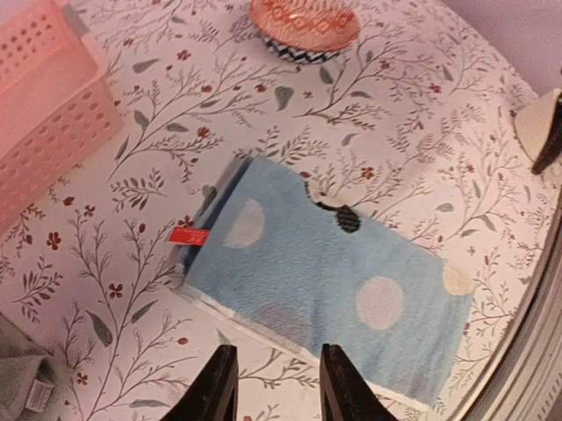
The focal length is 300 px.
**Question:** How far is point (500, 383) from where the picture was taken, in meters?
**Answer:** 0.229 meters

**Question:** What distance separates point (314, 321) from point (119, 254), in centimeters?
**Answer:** 16.8 centimeters

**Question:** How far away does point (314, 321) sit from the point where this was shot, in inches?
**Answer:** 8.8 inches

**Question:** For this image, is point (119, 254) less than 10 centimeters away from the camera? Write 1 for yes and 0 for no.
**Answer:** 0

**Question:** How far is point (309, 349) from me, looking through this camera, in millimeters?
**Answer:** 215 millimeters

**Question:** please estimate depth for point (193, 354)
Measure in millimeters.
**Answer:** 208 millimeters

